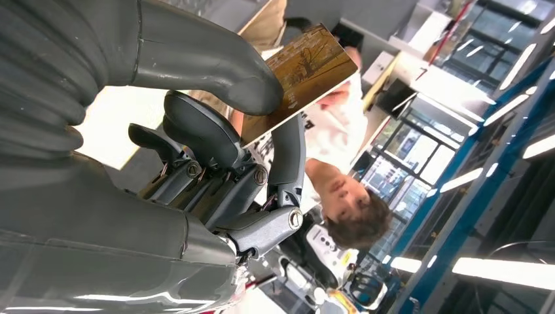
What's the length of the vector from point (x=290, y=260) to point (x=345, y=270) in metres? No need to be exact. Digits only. 0.4
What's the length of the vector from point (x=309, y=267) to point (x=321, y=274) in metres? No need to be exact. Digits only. 0.1
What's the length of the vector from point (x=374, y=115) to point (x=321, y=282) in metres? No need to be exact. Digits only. 2.0
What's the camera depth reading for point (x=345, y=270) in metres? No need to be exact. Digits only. 1.8
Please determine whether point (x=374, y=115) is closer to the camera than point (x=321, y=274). No
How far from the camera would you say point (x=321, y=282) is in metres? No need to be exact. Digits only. 1.8
